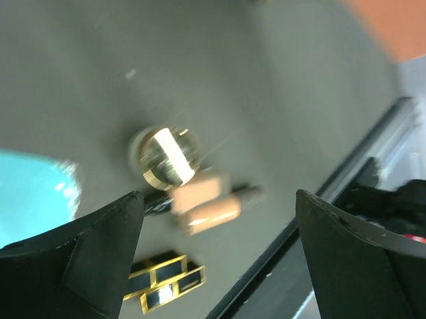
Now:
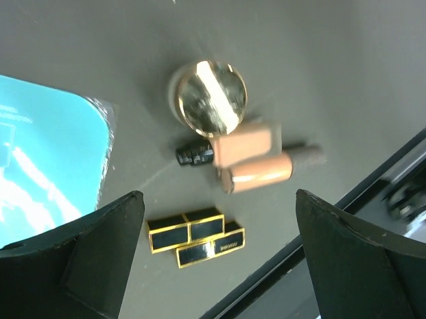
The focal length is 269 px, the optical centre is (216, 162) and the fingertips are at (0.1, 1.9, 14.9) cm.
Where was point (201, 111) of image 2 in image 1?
[160, 168]
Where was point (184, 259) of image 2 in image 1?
[149, 304]
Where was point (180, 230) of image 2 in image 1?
[144, 276]
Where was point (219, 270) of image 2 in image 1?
[182, 310]
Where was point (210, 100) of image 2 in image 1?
[168, 159]
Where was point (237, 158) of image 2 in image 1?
[193, 204]
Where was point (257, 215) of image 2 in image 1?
[213, 252]
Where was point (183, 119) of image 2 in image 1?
[144, 177]
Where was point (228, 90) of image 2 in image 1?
[185, 148]
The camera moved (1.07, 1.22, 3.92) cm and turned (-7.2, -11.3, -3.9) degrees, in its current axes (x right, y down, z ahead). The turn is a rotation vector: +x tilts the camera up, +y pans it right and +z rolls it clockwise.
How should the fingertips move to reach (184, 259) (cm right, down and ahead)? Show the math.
In image 1: (149, 304)
Lens distortion: small, but the point shifts too little to triangulate reliably
Depth by eye ≈ 26.3 cm
Right of the camera = (x - centre x) · depth / focal length = (184 - 216) · 26.3 / 269 = -3.1 cm
Down from the camera = (y - centre y) · depth / focal length = (259 - 162) · 26.3 / 269 = 9.5 cm
From the fingertips = (right, down, depth) - fingertips = (-3.1, 9.5, 26.3) - (0.1, 1.9, 14.9) = (-3.2, 7.6, 11.4) cm
Between the fingers? no
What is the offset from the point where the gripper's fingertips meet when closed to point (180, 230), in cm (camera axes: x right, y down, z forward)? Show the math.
In image 1: (144, 276)
Lens distortion: small
Corrected for the turn = (144, 276) rotated by (7.2, 11.3, 3.9) degrees = (195, 232)
Shift in x = 195 - 180 = 15 px
Pixels from centre = 195 - 216 = -21 px
Depth = (focal length · move right - pixels from centre · move ahead) / shift = (269 · 1.07 - (-21) · 3.92) / 15 = (287.83 - (-82.32)) / 15 = 370.15 / 15 = 24.7 cm
Right of the camera = (x - centre x) · depth / focal length = (180 - 216) · 24.7 / 269 = -3.3 cm
Down from the camera = (y - centre y) · depth / focal length = (230 - 162) · 24.7 / 269 = 6.2 cm
From the fingertips = (right, down, depth) - fingertips = (-3.3, 6.2, 24.7) - (0.1, 1.9, 14.9) = (-3.4, 4.3, 9.8) cm
Between the fingers? no
